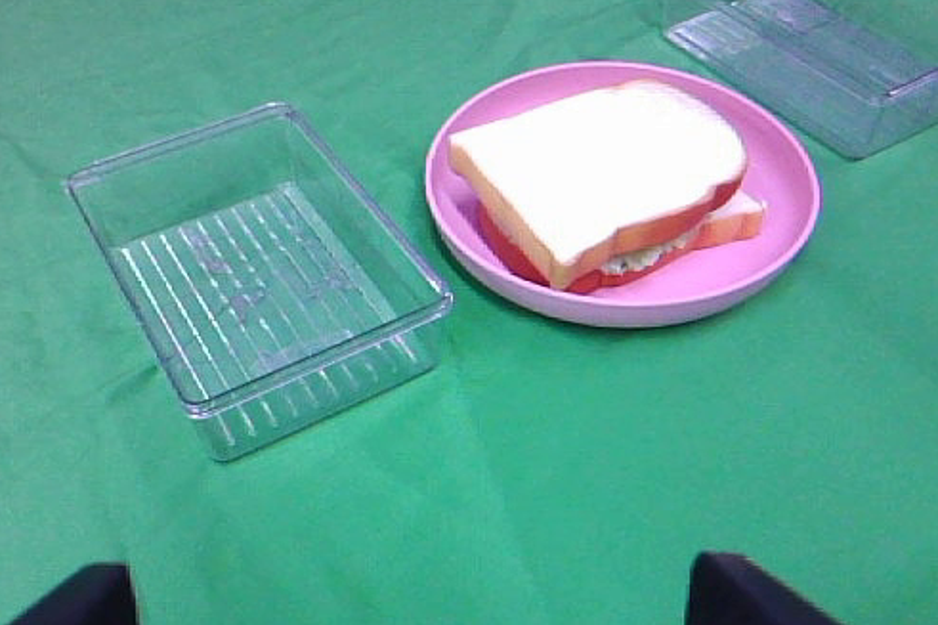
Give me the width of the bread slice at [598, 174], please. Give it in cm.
14

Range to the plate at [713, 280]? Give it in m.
0.50

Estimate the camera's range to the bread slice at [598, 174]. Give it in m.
0.49

